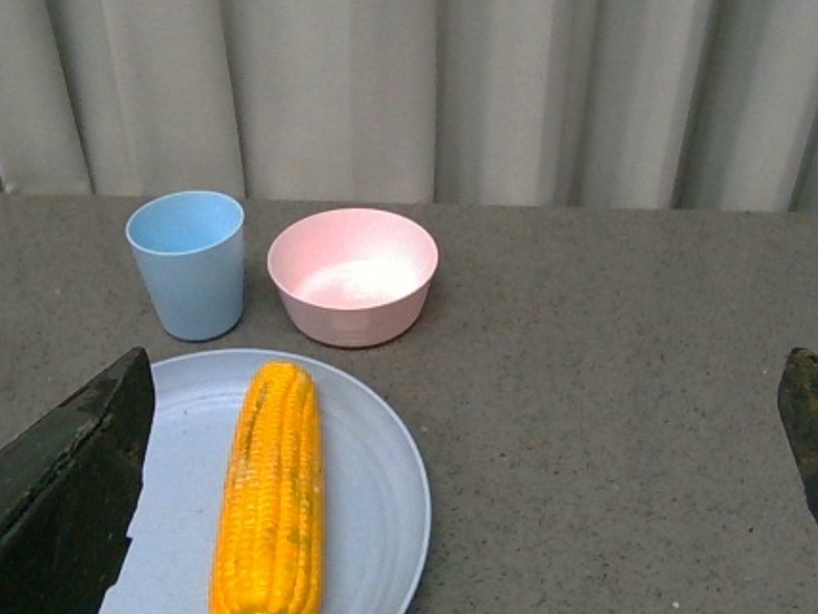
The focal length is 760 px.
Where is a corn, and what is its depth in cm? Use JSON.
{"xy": [266, 580], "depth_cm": 32.3}
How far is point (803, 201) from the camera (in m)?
0.711
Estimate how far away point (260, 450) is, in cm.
38.5
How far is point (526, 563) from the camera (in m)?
0.384
